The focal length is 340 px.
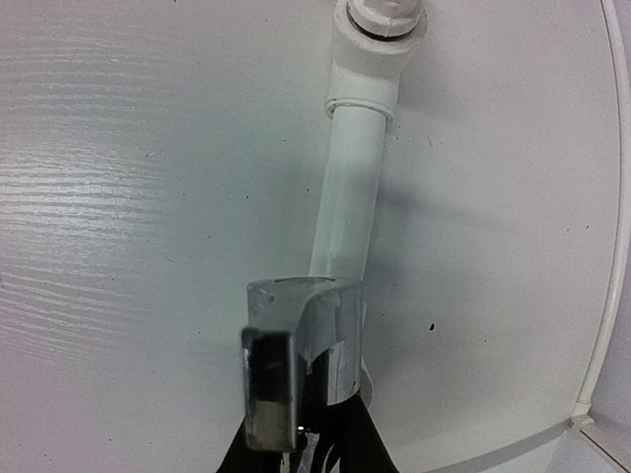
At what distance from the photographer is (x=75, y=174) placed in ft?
0.421

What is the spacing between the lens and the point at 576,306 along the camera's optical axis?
0.269m

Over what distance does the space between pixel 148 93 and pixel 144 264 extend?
0.079m

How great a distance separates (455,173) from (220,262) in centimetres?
14.8

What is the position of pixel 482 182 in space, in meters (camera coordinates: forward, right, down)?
(0.204, 0.116, -0.036)

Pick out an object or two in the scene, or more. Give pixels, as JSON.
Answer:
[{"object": "silver-grey faucet", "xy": [296, 335]}]

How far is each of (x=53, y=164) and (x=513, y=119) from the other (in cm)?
28.8

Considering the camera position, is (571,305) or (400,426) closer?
(400,426)

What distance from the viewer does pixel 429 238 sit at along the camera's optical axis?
192 mm

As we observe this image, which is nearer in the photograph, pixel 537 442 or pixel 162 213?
pixel 162 213

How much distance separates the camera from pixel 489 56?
7.84 inches

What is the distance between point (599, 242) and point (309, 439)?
0.385 meters

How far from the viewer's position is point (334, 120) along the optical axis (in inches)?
5.81

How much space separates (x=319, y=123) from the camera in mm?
164

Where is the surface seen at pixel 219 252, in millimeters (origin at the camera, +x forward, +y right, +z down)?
(154, -41, 7)

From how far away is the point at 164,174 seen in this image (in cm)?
14.2

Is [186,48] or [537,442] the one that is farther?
[537,442]

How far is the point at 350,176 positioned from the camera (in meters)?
0.145
